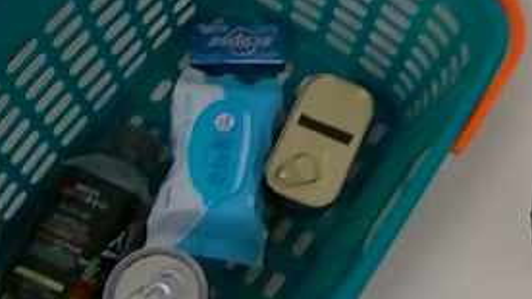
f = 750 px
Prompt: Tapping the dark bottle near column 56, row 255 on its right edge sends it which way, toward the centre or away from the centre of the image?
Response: away from the centre

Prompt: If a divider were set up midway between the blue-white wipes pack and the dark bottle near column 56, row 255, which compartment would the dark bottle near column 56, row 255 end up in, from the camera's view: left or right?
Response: left

